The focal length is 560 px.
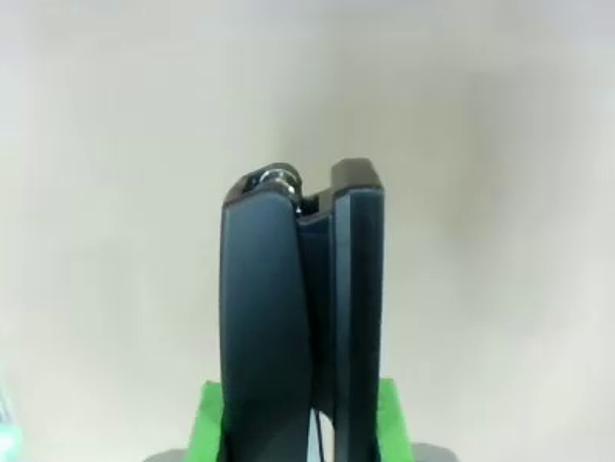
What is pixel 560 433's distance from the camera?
0.920ft

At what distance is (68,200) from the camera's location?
0.254 metres

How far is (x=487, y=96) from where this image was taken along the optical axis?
0.220 meters

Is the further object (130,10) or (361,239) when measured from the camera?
(130,10)

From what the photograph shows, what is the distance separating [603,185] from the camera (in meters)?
0.228

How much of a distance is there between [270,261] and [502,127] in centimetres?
15.1

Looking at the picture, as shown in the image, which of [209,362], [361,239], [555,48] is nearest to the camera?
[361,239]

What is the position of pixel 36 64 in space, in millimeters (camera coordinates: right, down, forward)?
(-123, -79, 230)

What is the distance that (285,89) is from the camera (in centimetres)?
22.7

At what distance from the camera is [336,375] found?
11.8 centimetres

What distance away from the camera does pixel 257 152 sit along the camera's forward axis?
23.8cm

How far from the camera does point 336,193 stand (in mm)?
110

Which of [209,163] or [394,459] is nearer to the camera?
[394,459]

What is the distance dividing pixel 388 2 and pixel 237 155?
9.1cm

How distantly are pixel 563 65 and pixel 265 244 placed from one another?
168 mm

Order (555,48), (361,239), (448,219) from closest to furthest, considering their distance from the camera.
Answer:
(361,239) → (555,48) → (448,219)

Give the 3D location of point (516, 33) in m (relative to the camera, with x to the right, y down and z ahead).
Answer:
(0.086, -0.081, 0.209)

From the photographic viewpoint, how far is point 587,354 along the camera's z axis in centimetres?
26.0

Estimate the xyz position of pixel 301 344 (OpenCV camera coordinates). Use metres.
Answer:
(-0.001, 0.024, 0.117)

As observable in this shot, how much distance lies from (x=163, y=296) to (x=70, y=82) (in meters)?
0.113

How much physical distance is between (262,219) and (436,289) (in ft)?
0.528

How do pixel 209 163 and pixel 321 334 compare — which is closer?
pixel 321 334

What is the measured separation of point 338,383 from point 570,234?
6.64 inches
